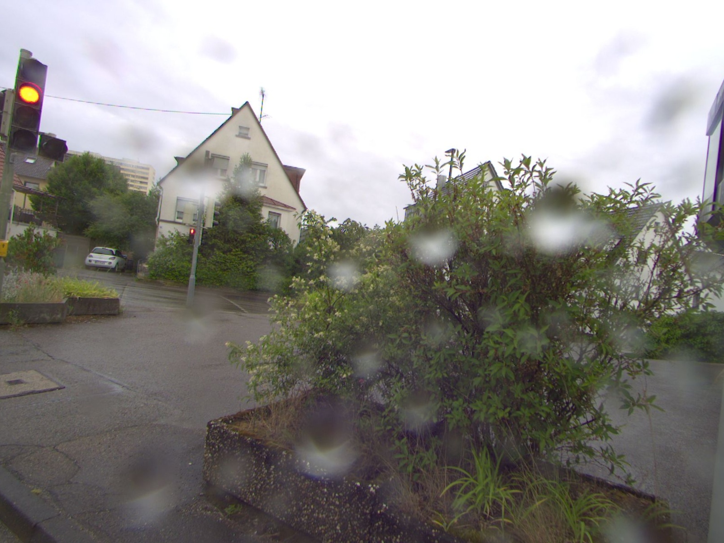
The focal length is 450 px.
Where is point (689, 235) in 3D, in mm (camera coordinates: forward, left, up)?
(1997, -1516, 160)

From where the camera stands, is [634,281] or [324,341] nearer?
[634,281]

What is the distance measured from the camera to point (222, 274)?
24535 mm

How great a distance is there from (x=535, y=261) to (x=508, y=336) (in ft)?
1.13

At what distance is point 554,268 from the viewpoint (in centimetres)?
210

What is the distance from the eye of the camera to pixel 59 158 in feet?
19.1

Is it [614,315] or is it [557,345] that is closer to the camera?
[557,345]

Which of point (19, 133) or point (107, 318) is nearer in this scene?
point (19, 133)

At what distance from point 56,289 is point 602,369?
8.78m

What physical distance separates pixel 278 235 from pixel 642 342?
2398 centimetres

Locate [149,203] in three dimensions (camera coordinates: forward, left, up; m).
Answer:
(30.76, 14.15, 4.33)

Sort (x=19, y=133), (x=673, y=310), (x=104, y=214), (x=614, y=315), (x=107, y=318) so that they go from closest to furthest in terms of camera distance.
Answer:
(x=673, y=310)
(x=614, y=315)
(x=19, y=133)
(x=107, y=318)
(x=104, y=214)

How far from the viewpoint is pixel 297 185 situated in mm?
29442

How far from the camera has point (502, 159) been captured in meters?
2.50

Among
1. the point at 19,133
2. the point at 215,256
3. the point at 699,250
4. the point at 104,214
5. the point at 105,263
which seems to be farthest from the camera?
the point at 104,214

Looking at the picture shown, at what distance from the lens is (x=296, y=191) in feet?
93.8

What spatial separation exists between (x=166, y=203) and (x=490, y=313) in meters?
27.7

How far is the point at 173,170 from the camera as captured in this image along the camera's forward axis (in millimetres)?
26807

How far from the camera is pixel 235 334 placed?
8.43 m

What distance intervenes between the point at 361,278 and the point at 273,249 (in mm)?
25489

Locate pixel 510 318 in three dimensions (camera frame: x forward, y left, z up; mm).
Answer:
(2016, -683, -207)

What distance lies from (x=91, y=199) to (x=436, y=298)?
139ft

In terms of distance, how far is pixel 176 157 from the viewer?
100 ft
